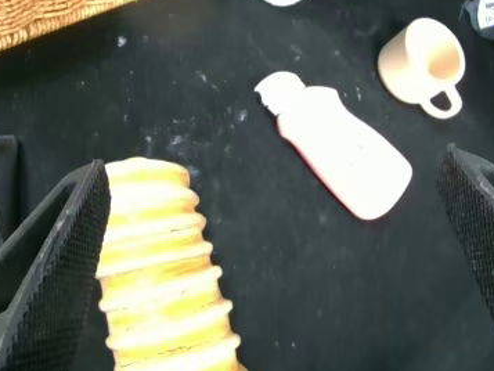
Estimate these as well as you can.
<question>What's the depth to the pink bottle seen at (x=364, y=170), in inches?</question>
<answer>11.4</answer>
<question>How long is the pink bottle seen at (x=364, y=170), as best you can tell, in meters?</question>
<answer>0.116</answer>
